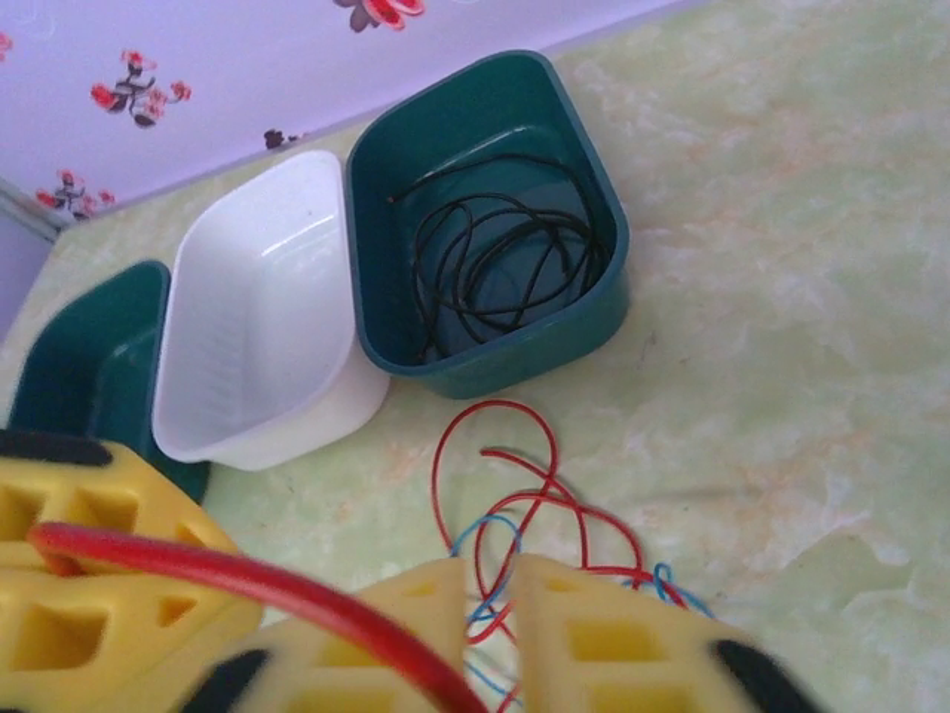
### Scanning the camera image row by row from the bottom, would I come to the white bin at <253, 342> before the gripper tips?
No.

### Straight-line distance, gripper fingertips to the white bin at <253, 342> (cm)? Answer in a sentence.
It measures 43.2 centimeters.

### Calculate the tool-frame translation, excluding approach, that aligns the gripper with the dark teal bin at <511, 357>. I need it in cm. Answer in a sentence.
It's 1.5 centimeters to the right and 5.9 centimeters down in the gripper's frame.

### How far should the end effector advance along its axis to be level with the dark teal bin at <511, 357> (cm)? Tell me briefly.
Approx. 21.6 centimeters.

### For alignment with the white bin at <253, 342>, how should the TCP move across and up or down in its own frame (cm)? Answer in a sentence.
To center the white bin at <253, 342> on the tool axis, the gripper moves 18.9 centimeters to the left and 11.7 centimeters down.

